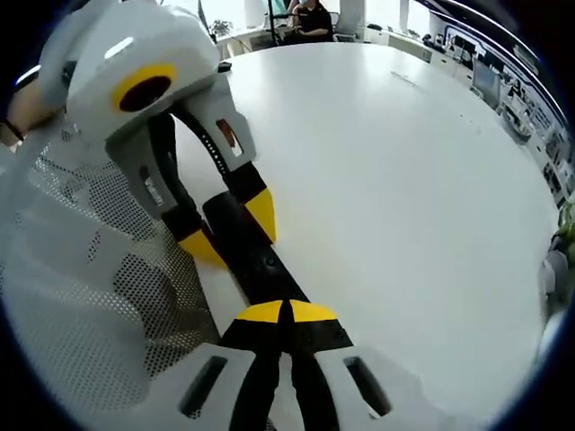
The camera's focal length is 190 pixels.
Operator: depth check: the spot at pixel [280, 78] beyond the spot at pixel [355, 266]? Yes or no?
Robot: yes
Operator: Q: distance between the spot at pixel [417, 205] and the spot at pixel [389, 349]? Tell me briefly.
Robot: My estimate is 144 mm.
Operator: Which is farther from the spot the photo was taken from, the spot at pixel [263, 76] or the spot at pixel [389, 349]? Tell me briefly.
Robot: The spot at pixel [263, 76] is further.
